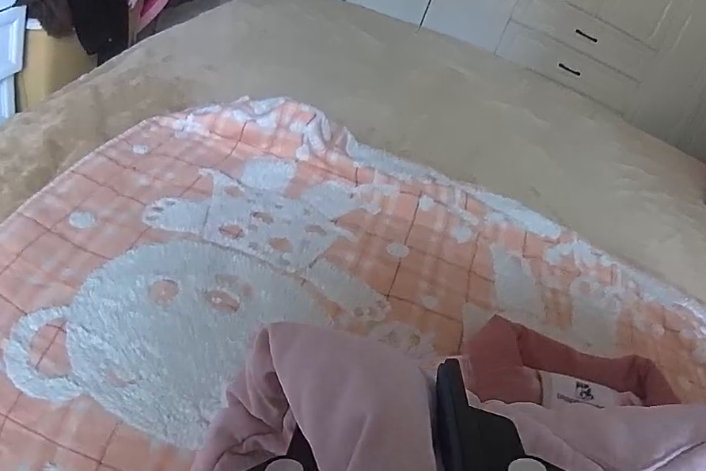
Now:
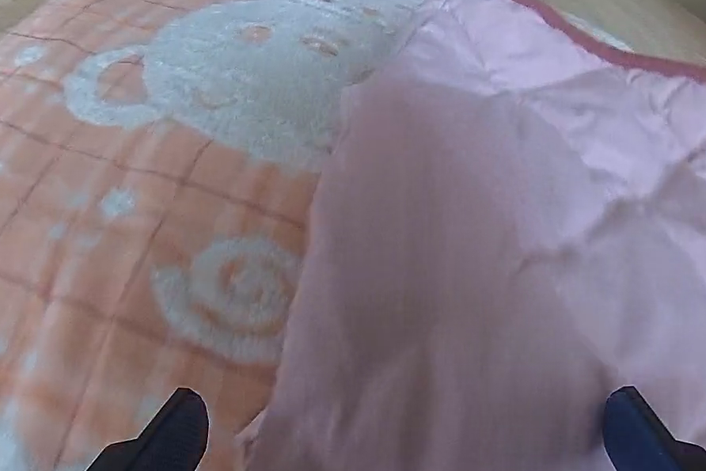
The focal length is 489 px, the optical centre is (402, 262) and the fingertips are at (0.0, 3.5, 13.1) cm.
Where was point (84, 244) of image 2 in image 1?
out of view
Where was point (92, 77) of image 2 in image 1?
[25, 342]
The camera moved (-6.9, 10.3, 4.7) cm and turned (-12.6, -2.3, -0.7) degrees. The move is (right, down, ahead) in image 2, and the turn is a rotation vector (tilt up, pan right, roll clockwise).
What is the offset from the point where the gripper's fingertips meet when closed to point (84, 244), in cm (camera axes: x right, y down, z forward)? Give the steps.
Same point in image 1: out of view, so can't triangulate
Depth by eye ≈ 17.8 cm
Right of the camera ≈ -13.7 cm
Down from the camera ≈ -0.7 cm
From the fingertips = (right, down, depth) − fingertips = (-13.7, -0.7, 17.8) − (0.0, 3.5, 13.1) = (-13.7, -4.2, 4.7) cm
Between the fingers? no
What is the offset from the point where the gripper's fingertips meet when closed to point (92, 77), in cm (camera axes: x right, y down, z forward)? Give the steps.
Same point in image 1: (25, 342)
Lens distortion: too large to triangulate
Depth by eye ≈ 23.2 cm
Right of the camera ≈ -18.3 cm
Down from the camera ≈ -11.0 cm
From the fingertips = (right, down, depth) − fingertips = (-18.3, -11.0, 23.2) − (0.0, 3.5, 13.1) = (-18.3, -14.5, 10.1) cm
Between the fingers? no
